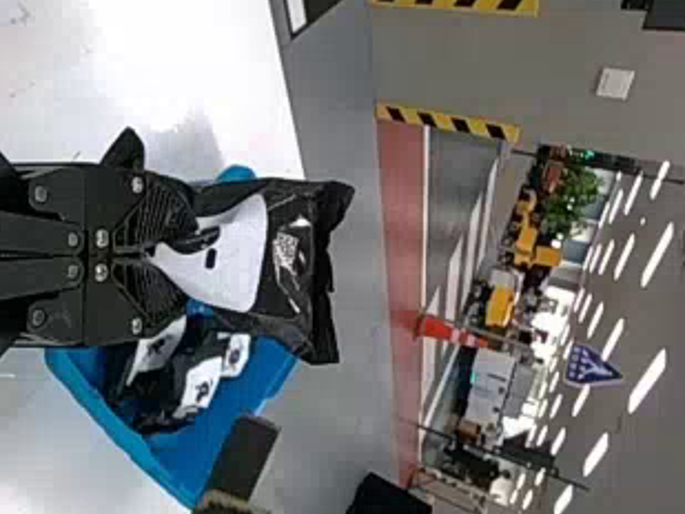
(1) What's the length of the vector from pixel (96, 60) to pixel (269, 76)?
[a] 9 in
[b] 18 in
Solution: a
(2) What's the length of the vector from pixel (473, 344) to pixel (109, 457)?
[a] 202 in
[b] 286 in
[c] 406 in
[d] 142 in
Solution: a
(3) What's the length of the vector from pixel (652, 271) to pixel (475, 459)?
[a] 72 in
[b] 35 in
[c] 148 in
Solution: c
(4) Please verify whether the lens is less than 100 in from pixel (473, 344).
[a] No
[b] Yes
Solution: a
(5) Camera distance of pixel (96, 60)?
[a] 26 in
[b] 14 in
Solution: b
